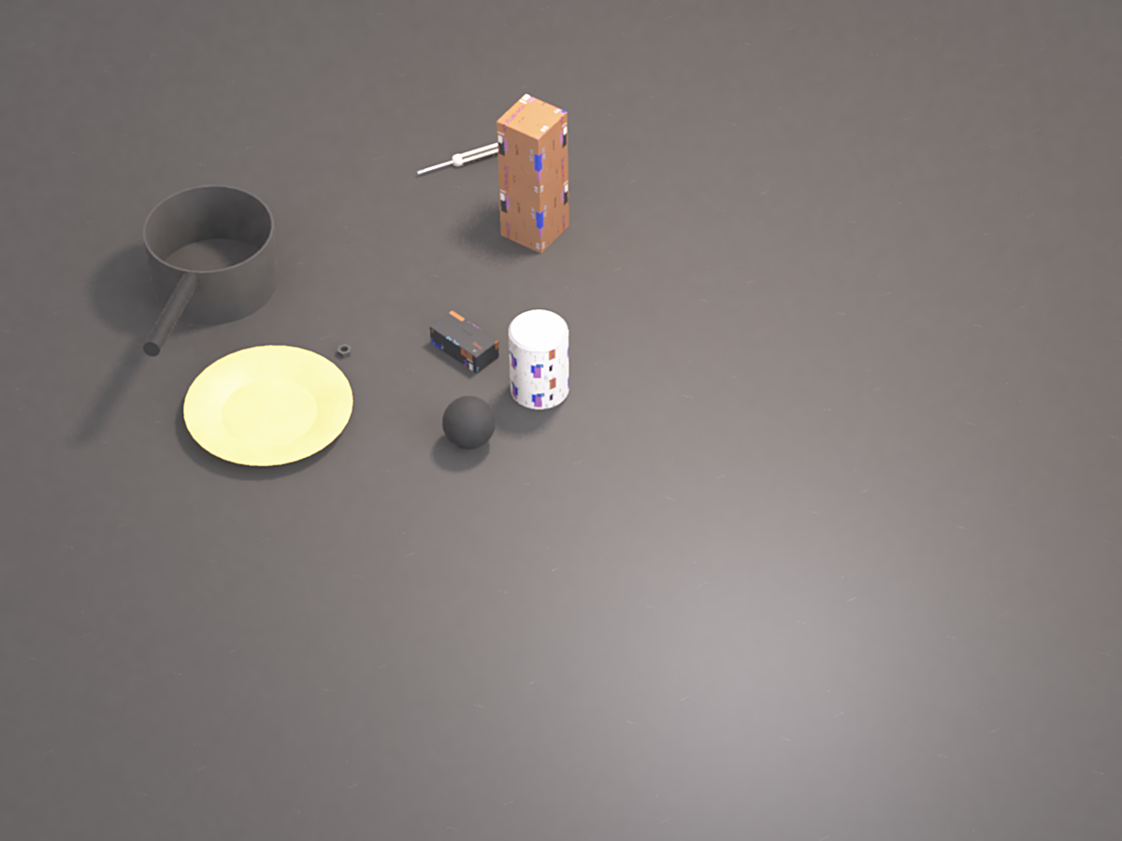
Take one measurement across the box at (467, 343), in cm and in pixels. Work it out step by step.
True size ≈ 9.0 cm
Opposite edges: (436, 323), (493, 361)
Apparent size = √((493 - 436)² + (361 - 323)²) = 69 px
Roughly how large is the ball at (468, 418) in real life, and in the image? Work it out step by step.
True size ≈ 6.6 cm
Opposite edges: (468, 395), (468, 449)
Apparent size = 449 - 395 = 54 px
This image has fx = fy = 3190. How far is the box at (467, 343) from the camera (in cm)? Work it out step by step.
Depth = focal length · true size / apparent size = 3190 · 9.0 / 69 = 416.1 cm
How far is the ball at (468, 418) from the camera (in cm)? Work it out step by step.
Depth = focal length · true size / apparent size = 3190 · 6.6 / 54 = 389.9 cm
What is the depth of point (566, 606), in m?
3.807
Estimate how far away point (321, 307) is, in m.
4.176
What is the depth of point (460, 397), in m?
3.973
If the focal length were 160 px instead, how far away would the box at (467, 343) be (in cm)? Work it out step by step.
Depth = focal length · true size / apparent size = 160 · 9.0 / 69 = 20.9 cm
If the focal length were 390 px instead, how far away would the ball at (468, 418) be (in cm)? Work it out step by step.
Depth = focal length · true size / apparent size = 390 · 6.6 / 54 = 47.7 cm
